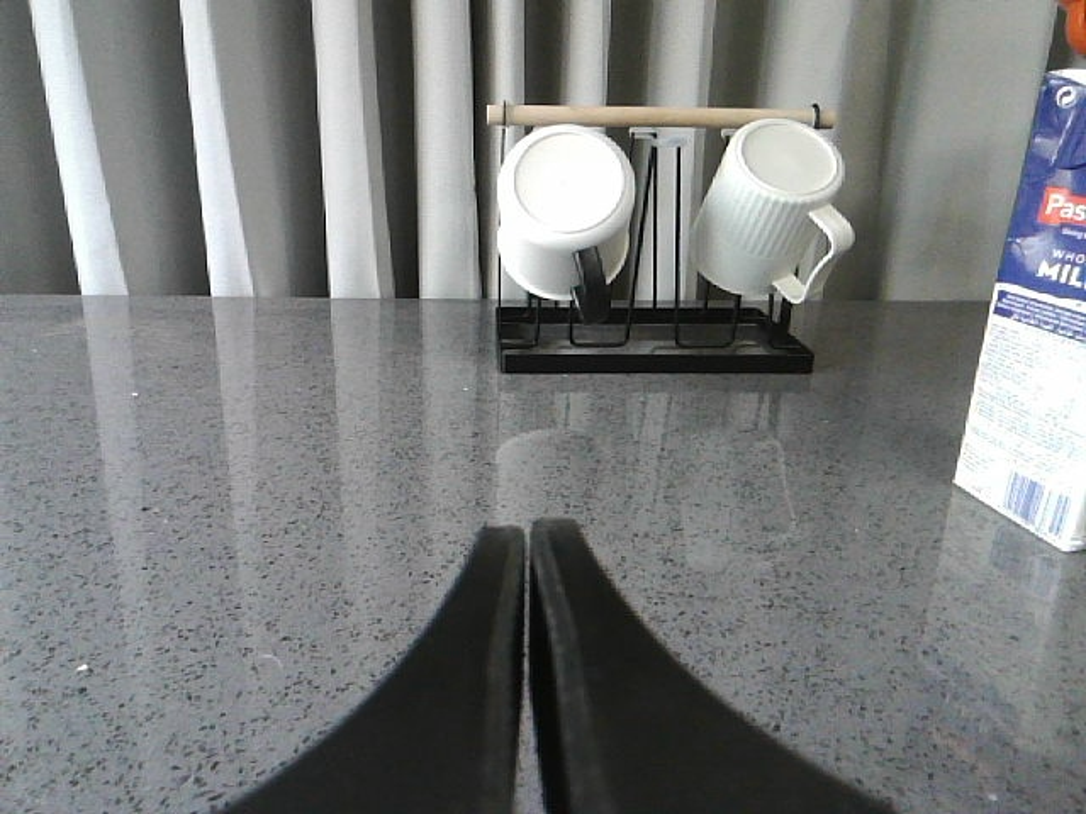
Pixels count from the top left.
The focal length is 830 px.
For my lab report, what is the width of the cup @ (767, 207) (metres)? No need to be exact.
0.10 metres
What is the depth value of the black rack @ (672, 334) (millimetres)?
667 millimetres
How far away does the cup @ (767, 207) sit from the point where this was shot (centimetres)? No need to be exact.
53 centimetres
